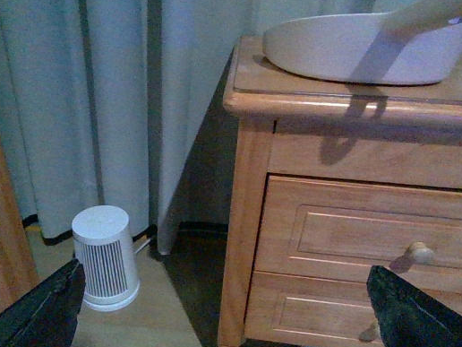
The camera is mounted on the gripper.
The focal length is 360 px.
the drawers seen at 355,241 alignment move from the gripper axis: Right by 18.2 cm, then down by 18.2 cm.
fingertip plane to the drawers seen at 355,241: 26.1 cm.
